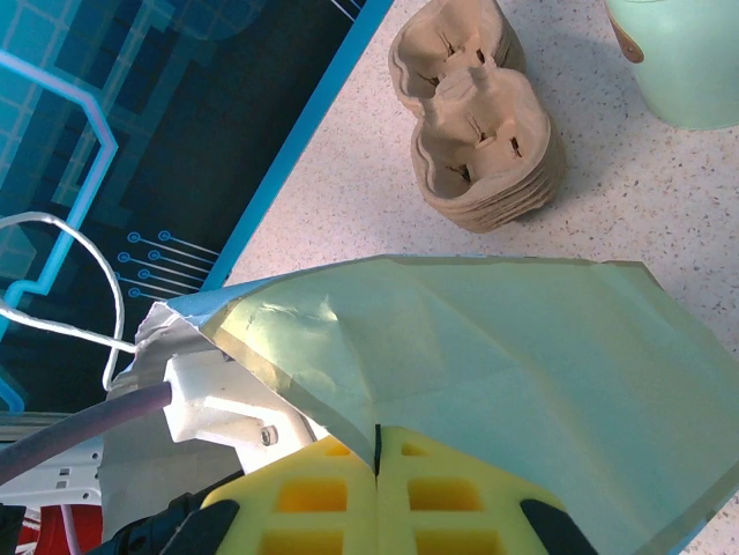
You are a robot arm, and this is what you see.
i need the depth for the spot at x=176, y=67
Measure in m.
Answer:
around 0.589 metres
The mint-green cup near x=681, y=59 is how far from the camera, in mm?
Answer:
around 269 millimetres
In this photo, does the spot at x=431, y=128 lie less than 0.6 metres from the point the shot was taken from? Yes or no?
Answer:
yes
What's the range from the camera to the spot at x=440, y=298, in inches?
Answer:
around 5.5 inches
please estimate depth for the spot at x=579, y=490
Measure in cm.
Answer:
around 12.0 centimetres
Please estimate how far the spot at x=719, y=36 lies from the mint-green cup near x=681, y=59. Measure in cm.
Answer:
around 2.3 centimetres
